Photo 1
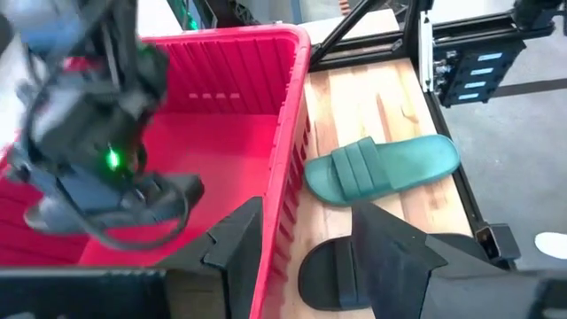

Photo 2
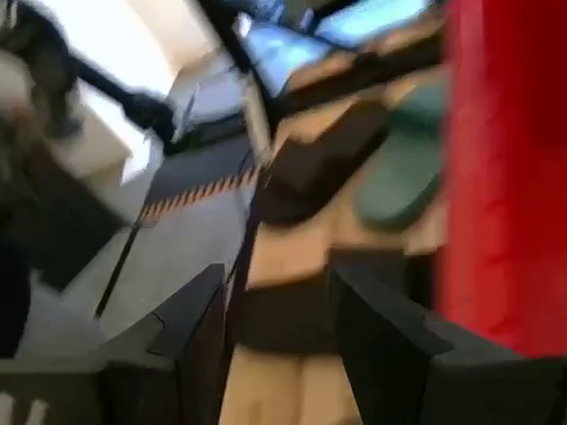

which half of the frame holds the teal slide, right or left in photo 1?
Right.
